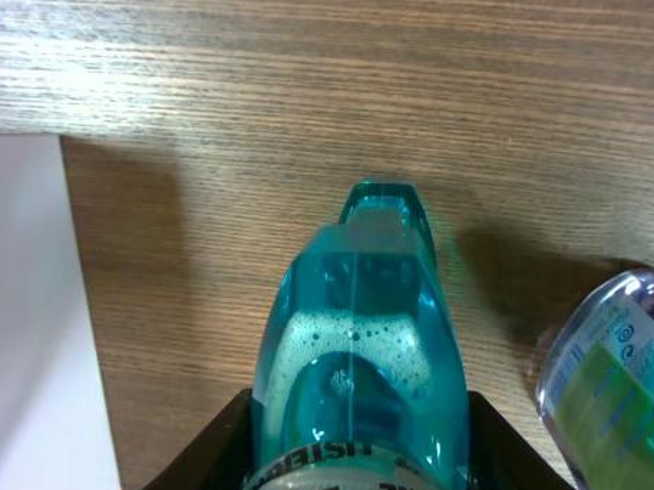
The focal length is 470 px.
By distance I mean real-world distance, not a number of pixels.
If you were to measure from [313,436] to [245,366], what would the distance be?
167 millimetres

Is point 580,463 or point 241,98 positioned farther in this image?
point 241,98

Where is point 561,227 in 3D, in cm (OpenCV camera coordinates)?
(10.0, -0.8, 18.9)

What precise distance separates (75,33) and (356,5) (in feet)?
0.393

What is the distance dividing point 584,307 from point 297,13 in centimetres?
17.1

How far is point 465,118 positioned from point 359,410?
5.87 inches

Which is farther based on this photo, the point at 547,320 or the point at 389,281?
the point at 547,320

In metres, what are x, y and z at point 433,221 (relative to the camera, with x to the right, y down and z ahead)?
(0.046, -0.010, 0.197)

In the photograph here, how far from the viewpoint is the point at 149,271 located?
8.86 inches

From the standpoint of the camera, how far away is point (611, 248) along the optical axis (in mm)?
188

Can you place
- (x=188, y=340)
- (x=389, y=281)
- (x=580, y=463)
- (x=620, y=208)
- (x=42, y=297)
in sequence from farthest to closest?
(x=188, y=340)
(x=42, y=297)
(x=620, y=208)
(x=580, y=463)
(x=389, y=281)

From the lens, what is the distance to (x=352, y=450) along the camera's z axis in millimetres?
66

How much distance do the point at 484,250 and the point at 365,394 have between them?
0.470 feet

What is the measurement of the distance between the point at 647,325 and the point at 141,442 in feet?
0.788

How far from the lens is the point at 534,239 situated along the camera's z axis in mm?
192

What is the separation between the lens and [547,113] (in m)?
0.180

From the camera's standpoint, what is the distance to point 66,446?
219 mm

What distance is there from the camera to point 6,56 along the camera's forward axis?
8.33 inches

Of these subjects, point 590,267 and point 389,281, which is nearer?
point 389,281

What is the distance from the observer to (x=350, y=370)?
0.070 meters

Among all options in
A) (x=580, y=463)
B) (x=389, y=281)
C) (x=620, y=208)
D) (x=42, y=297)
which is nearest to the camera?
(x=389, y=281)

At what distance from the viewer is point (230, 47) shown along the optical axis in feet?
0.639

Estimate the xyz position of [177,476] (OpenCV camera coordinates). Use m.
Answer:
(-0.019, 0.030, 0.062)
